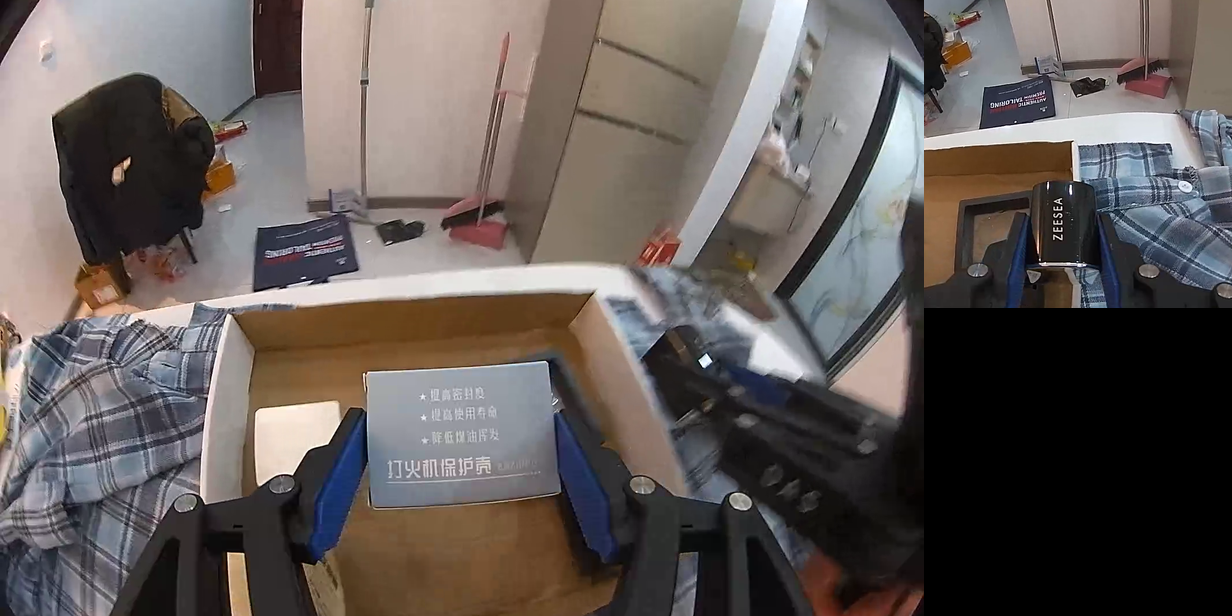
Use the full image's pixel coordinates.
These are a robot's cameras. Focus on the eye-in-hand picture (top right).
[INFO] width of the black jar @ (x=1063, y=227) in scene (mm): 28
